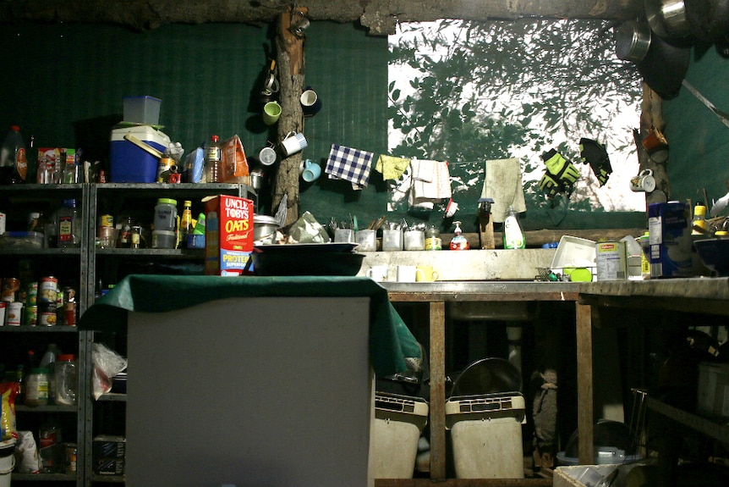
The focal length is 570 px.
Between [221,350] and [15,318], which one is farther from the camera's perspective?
[15,318]

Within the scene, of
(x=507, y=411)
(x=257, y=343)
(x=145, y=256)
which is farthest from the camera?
(x=145, y=256)

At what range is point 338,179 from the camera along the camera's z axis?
14.2ft

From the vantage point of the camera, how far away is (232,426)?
5.12ft

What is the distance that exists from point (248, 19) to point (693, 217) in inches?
135

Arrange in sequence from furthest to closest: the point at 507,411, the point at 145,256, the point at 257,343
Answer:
1. the point at 145,256
2. the point at 507,411
3. the point at 257,343

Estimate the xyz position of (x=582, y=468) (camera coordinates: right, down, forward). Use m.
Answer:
(0.87, 0.90, 2.30)

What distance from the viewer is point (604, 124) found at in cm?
421

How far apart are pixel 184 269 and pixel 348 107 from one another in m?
2.64

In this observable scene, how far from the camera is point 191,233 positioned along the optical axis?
148 inches

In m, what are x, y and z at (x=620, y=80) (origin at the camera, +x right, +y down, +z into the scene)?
(1.88, -1.20, 4.21)

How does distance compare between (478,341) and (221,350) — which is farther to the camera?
(478,341)

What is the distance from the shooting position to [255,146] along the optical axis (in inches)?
170

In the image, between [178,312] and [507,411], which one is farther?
[507,411]

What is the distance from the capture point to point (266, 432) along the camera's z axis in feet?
5.09

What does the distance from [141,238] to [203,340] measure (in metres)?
2.57

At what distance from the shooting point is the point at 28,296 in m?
3.77

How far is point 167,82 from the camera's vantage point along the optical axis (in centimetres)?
441

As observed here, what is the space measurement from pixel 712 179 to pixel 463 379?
78.4 inches

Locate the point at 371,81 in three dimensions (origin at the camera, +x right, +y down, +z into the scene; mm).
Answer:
(55, -1228, 4359)

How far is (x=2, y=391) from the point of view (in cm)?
350

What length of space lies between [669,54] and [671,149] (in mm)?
649

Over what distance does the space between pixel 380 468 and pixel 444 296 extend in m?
1.05
